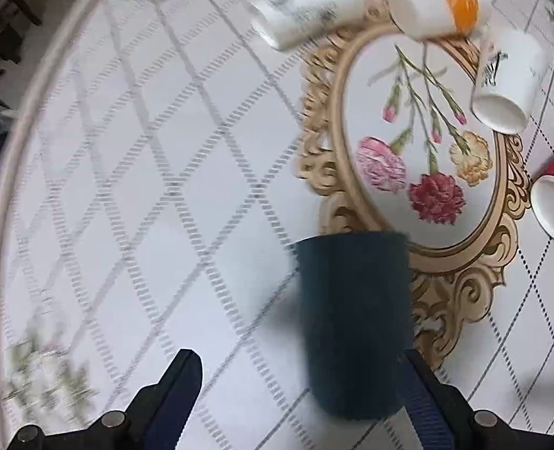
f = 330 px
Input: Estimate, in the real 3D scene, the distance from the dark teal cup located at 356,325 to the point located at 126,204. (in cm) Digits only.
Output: 20.5
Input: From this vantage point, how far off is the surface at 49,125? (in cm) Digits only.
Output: 28.4
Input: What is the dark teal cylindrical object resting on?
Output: It's on the white surface with the diamond-line and floral print.
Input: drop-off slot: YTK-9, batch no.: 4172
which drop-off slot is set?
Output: The drop-off slot is YTK-9.
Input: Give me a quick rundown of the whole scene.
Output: The camera looks down at a white surface with a diamond-line pattern and a printed floral design in an ornate gold frame. A dark teal cylindrical object is near the gripper's black fingers. Several small, mostly white cup-like items sit along the top and right edges.
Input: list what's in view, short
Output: dark teal cylinder, several white cup-like items, patterned white surface, black gripper fingers
